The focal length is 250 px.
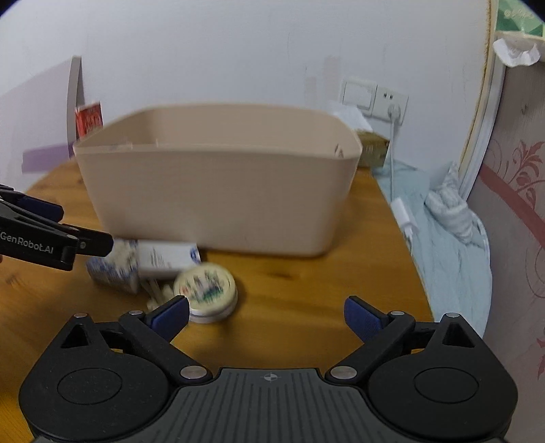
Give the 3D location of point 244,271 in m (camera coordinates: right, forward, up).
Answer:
(-0.025, 0.247, -0.030)

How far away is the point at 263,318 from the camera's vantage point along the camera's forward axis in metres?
0.207

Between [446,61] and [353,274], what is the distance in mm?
622

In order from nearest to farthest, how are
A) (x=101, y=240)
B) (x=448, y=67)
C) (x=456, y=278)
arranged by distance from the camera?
(x=101, y=240) → (x=456, y=278) → (x=448, y=67)

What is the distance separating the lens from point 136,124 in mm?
314

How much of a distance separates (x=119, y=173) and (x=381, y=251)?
292mm

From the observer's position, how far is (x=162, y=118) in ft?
1.119

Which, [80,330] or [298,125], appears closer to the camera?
[80,330]

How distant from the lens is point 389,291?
9.31 inches

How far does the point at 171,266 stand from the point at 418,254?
395 mm

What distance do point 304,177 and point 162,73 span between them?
2.003 ft

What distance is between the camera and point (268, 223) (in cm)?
22.4

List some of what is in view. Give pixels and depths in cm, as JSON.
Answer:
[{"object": "tissue box", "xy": [371, 150], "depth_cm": 44.9}, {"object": "wall socket", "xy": [375, 96], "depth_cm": 51.0}, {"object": "tin", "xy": [204, 290], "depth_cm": 20.0}]

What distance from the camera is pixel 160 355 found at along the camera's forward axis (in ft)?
0.206

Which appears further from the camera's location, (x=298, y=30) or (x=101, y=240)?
(x=298, y=30)

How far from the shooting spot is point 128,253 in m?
0.220

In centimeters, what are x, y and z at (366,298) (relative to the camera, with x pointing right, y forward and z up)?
(9.3, 22.9, -5.6)

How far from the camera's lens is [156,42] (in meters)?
0.468
